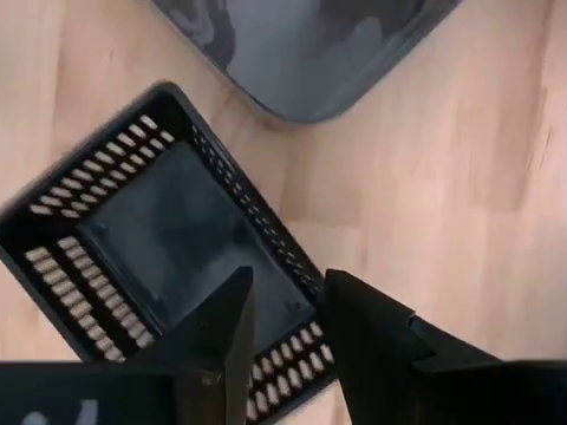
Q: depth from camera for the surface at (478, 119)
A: Depth: 226 mm.
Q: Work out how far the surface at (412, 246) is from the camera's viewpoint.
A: 227 mm from the camera.
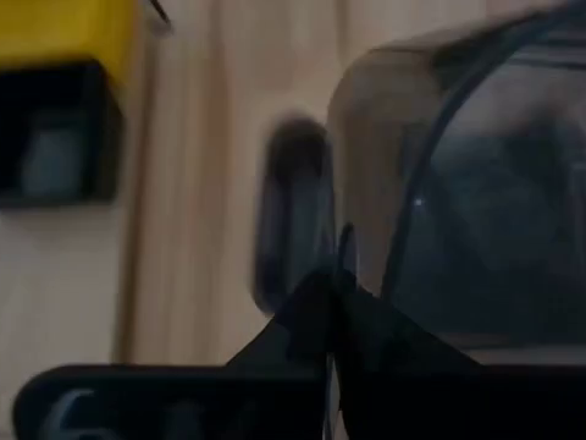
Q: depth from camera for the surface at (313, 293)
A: Depth: 88 mm.
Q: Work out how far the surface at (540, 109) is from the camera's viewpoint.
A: 257 mm from the camera.
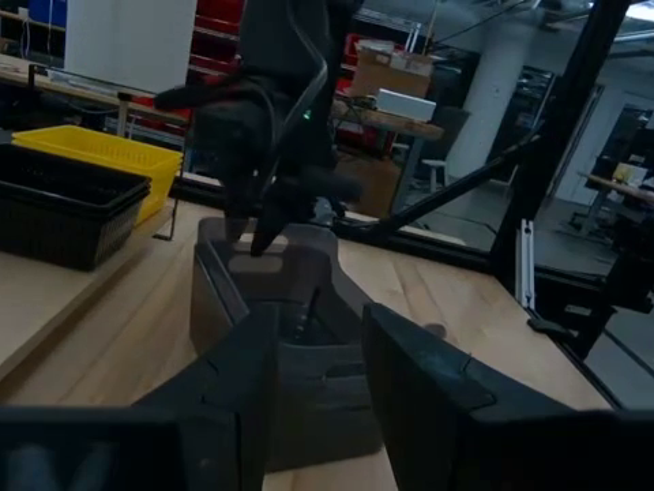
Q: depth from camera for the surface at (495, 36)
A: Depth: 4312 mm.
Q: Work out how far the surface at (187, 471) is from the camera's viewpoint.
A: 37 mm from the camera.
